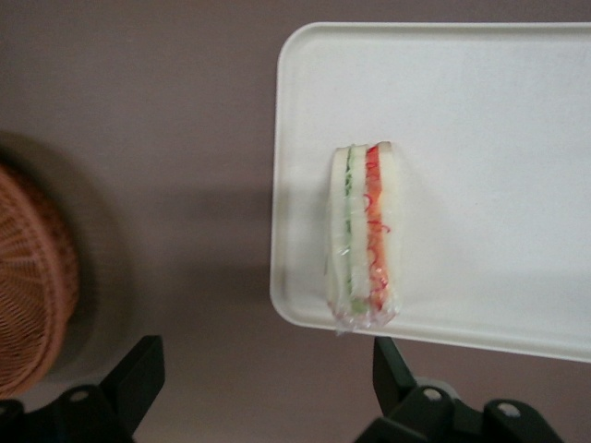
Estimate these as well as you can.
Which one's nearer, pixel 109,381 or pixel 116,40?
Pixel 109,381
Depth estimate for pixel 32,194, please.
34.2 cm
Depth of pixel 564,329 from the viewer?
31.5 cm
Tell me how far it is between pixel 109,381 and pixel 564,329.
36.1 cm
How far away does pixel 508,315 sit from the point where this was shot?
32.0 cm
